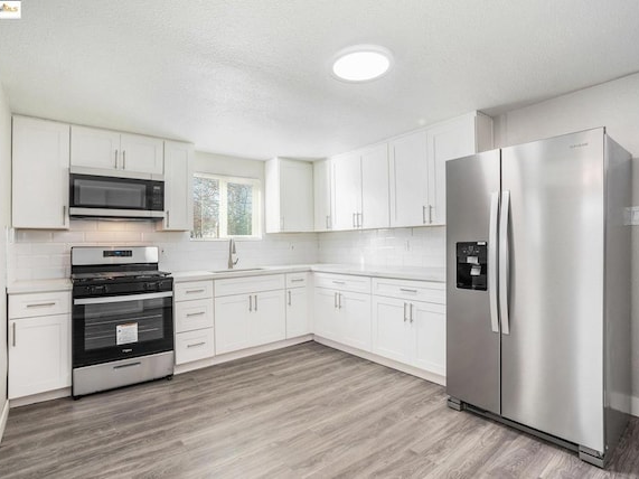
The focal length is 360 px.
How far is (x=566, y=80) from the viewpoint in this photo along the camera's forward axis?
2.50m

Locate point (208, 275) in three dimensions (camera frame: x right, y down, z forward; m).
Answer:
(-1.12, 0.37, 3.63)

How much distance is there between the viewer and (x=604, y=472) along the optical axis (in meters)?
1.86

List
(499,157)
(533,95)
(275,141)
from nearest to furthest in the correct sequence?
(499,157) < (533,95) < (275,141)

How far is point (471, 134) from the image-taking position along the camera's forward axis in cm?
305

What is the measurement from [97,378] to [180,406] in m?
0.82

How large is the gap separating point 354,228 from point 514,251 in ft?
7.18

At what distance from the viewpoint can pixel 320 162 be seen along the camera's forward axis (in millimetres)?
4832

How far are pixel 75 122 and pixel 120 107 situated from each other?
68cm

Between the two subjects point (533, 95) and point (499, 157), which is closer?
point (499, 157)

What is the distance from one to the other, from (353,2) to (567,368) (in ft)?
7.43

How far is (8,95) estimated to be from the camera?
2.69m

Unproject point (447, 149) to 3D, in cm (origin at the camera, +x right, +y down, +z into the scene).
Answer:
(116, -82, 326)

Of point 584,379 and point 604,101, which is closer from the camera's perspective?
point 584,379

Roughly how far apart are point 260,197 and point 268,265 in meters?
0.92

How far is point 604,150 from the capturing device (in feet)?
6.29

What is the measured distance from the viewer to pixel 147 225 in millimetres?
3866

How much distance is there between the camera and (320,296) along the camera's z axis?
428 centimetres

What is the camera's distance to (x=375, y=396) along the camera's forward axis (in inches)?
111

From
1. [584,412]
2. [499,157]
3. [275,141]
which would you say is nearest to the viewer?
[584,412]

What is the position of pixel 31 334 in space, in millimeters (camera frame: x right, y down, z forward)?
(-2233, 734, 2808)

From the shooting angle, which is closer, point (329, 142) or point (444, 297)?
point (444, 297)

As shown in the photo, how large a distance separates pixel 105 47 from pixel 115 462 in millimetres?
2341
